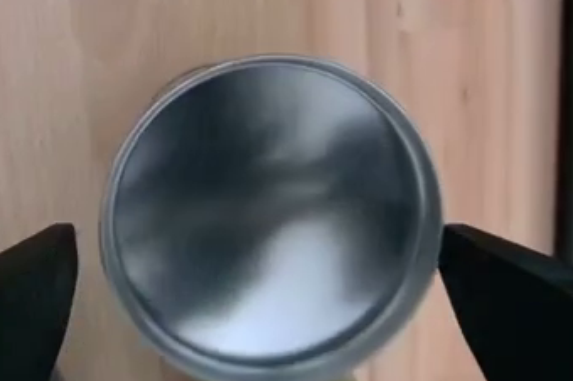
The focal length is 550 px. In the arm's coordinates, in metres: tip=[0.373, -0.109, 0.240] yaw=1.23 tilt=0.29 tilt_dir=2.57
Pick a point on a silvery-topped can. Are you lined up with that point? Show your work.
Silvery-topped can: pixel (267, 208)
Where the gripper would land: (262, 232)
Error right in the picture: about 0.001 m
Error up in the picture: about 0.005 m
Picture right, in the arm's axes = (cos(yaw), sin(yaw)) = (cos(1.23), sin(1.23)) = (0.334, 0.942)
Picture up, in the arm's axes = (-sin(yaw), cos(yaw)) = (-0.942, 0.334)
Move = error right * picture right + error up * picture up = 0.001 * (0.334, 0.942) + 0.005 * (-0.942, 0.334) = (-0.004, 0.003) m
Target = tip + move = (0.373, -0.109) + (-0.004, 0.003) = (0.369, -0.106) m
Distance to move = sqrt((-0.004)^2 + 0.003^2) = 0.005 m
Lined up (within 0.02 m)? 0.005 < 0.02, so yes
